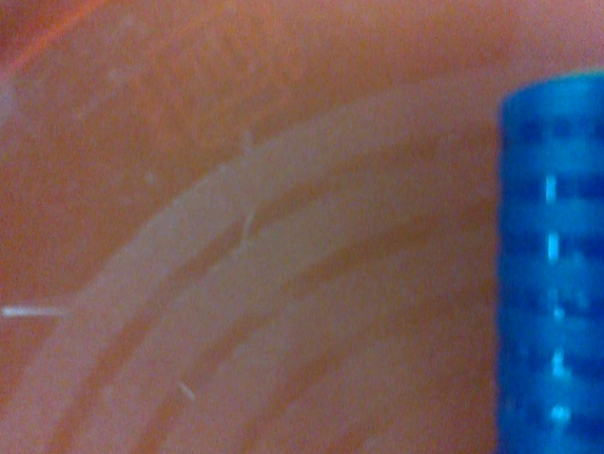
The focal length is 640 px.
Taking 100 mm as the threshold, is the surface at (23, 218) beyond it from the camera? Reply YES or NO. NO.
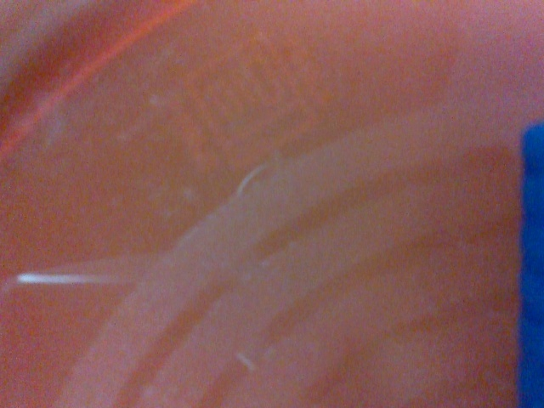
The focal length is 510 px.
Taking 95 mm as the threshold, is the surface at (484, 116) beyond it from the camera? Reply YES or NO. NO.
